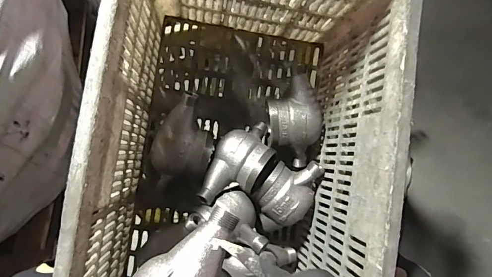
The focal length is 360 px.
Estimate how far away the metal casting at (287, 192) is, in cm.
56.9
